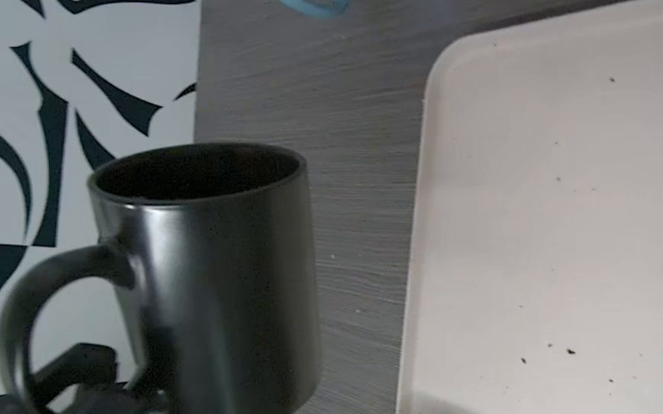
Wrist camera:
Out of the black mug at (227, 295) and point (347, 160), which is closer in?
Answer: The black mug at (227, 295)
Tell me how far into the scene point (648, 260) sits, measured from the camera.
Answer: Approximately 10.6 inches
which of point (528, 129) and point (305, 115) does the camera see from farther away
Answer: Point (305, 115)
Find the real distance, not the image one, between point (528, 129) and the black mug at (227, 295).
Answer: Approximately 9.3 inches
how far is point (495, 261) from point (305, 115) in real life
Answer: Approximately 10.4 inches
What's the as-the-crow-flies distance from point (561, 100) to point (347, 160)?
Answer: Approximately 8.2 inches
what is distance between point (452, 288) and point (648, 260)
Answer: Approximately 5.5 inches
